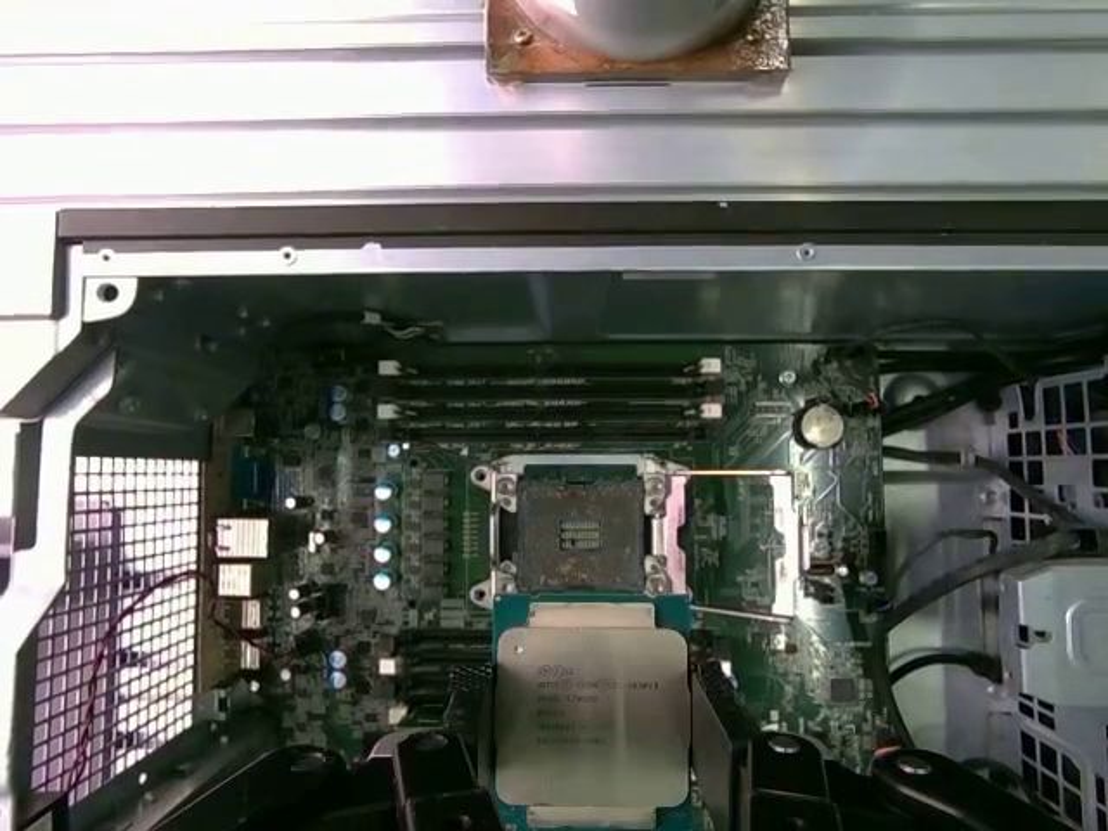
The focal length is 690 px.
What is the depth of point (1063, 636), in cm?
23.6
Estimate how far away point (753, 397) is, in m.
0.326
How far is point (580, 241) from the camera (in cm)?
18.1
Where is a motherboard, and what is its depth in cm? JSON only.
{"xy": [463, 494], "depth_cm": 32.6}
